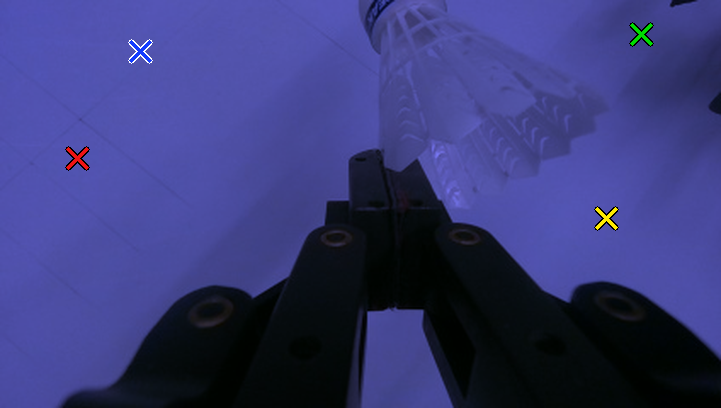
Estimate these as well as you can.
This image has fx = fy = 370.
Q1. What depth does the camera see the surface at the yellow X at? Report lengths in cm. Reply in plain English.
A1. Somewhere near 20.5 cm.

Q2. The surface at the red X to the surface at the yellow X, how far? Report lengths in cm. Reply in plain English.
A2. About 27.9 cm, straight-line.

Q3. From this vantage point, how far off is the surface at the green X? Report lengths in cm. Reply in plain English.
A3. Somewhere near 23.4 cm.

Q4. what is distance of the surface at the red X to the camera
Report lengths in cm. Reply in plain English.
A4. The surface at the red X sits about 18.0 cm away.

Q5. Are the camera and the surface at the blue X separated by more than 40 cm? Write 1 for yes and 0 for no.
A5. 0

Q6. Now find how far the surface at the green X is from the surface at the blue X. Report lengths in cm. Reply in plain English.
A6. ~30.1 cm

